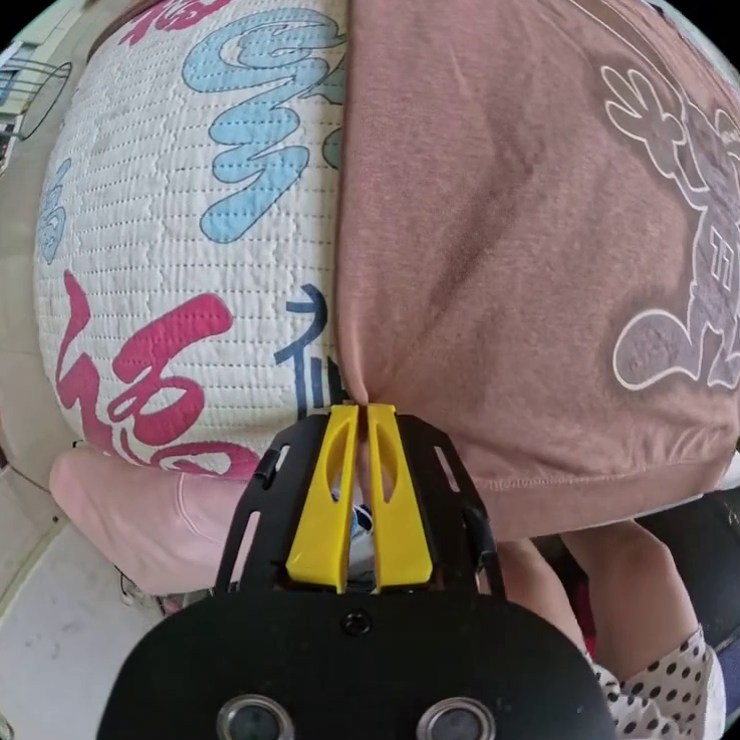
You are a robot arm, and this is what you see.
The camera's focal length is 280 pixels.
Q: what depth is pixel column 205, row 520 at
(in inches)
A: 9.4in
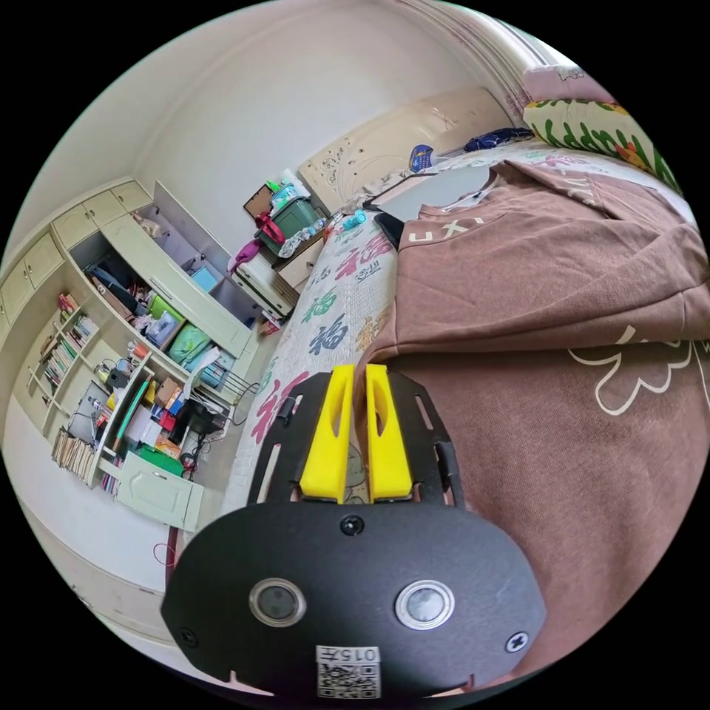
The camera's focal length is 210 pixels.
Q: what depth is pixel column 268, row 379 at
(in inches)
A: 15.4in
